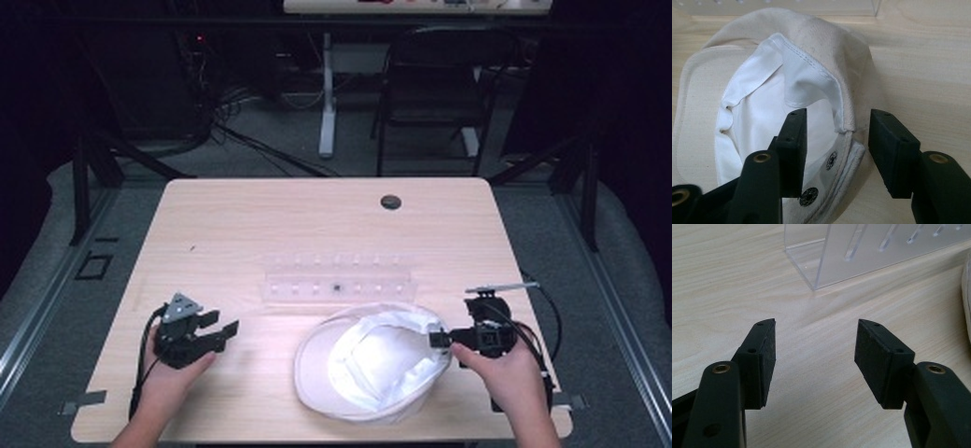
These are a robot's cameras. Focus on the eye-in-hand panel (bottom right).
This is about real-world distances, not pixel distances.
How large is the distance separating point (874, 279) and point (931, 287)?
2.46 inches

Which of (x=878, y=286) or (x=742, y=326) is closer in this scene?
(x=742, y=326)

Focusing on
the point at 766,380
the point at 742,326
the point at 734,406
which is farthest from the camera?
the point at 742,326

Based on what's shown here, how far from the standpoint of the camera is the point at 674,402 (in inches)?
2.48

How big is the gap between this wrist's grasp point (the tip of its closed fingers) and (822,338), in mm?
53

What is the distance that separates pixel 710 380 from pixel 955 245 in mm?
325

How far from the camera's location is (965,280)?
0.655 ft

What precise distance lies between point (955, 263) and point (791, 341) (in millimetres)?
226

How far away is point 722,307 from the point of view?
0.16 meters

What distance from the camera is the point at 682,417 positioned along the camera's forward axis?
62mm

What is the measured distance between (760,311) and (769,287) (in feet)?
0.09

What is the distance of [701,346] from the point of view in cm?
14.0

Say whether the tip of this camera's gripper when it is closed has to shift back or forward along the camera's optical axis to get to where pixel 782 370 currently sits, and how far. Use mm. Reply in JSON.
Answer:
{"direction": "forward", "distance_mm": 32}

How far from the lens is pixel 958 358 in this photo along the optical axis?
18.1 centimetres

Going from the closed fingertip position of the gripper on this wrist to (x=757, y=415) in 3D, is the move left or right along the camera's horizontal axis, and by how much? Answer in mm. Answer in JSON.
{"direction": "left", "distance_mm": 40}

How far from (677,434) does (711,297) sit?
13.2 centimetres

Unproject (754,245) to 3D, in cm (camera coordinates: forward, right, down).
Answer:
(20.7, -7.0, -9.5)

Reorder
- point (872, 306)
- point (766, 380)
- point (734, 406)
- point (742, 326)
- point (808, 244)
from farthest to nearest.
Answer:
point (808, 244)
point (872, 306)
point (742, 326)
point (766, 380)
point (734, 406)

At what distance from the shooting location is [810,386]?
0.468 feet

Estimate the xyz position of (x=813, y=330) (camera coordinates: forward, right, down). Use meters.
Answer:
(0.167, -0.007, -0.005)

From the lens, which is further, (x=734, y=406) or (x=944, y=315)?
(x=944, y=315)

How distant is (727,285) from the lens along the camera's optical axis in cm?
17.3

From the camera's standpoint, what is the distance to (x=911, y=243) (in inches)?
8.34

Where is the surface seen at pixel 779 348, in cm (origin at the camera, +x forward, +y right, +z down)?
(15.2, -3.2, 1.0)

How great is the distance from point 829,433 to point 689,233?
233 millimetres

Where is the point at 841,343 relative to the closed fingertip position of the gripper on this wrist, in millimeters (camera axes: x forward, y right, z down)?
(54, 16, 4)

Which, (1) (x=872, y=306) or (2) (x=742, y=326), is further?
(1) (x=872, y=306)
